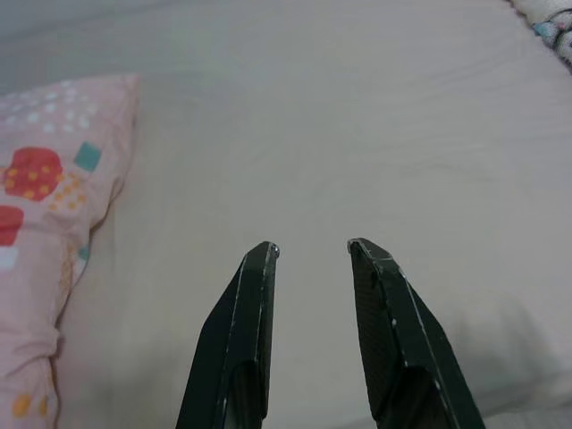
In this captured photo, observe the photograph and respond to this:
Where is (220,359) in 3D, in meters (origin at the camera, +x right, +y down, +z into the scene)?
(-0.013, 0.026, 0.067)

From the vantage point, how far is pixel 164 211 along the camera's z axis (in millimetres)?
481

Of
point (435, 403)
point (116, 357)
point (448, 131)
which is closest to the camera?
point (435, 403)

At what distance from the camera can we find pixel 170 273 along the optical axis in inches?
16.97

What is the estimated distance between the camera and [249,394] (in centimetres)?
7.0

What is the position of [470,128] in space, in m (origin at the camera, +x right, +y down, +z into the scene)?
(0.260, -0.127, 0.537)

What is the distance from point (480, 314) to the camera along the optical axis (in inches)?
15.03

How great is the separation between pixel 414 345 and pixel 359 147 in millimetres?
475

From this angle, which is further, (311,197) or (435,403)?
(311,197)

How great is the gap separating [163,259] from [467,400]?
42.4 cm

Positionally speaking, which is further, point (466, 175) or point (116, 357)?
point (466, 175)

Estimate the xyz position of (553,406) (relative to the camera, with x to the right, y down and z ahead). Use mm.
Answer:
(258, 189, 366)

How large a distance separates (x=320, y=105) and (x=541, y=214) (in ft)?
1.11

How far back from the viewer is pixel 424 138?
20.76 inches

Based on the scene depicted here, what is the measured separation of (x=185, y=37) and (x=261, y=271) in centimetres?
79.1

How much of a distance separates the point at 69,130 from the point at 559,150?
0.66 metres

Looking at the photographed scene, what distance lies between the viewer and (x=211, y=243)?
44.8 centimetres

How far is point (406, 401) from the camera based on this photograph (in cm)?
7.1

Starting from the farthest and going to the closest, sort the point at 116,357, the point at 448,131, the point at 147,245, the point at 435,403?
1. the point at 448,131
2. the point at 147,245
3. the point at 116,357
4. the point at 435,403

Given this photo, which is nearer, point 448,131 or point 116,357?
point 116,357

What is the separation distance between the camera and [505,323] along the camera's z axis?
377mm

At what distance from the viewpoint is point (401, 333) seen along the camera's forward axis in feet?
0.23

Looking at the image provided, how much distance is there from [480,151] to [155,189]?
452mm
